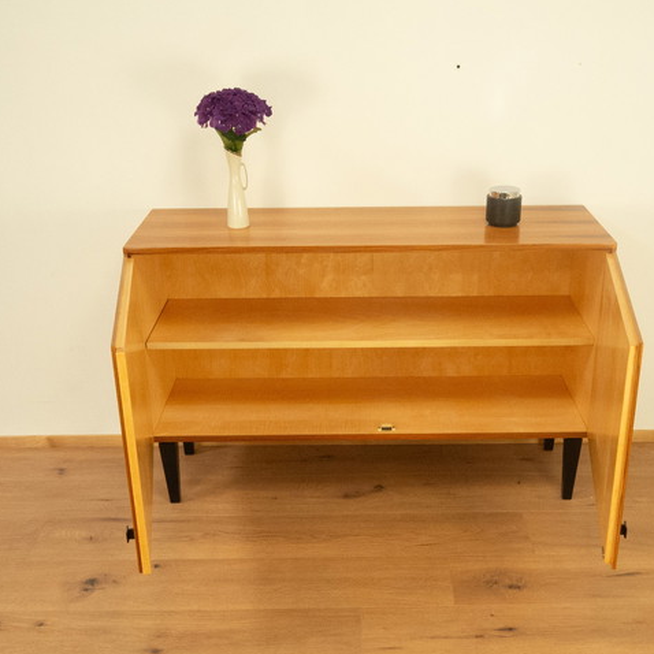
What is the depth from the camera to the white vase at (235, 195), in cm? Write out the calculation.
Edge pixels: (235, 153), (237, 229)
Real span across the line of sight ≈ 19.0 cm
Span in the image = √((237 − 235)² + (229 − 153)²) = 76 px
Focal length ≈ 810 px
Depth = focal length × real span / span in the image = 810 × 19.0 / 76 = 202.5 cm
